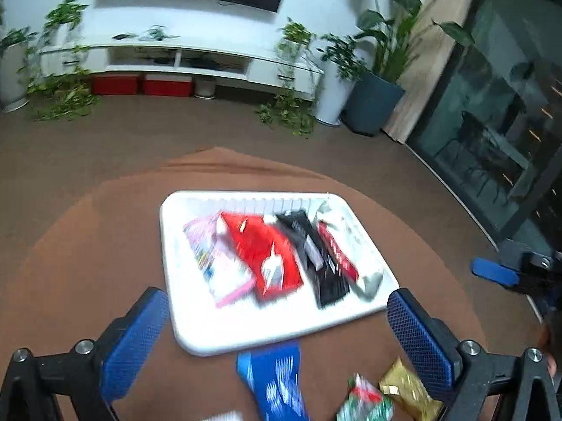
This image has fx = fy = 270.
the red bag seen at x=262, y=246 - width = 60mm.
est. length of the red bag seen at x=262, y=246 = 105mm.
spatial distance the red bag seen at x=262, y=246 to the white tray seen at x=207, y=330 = 113mm.
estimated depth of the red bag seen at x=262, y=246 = 304mm.
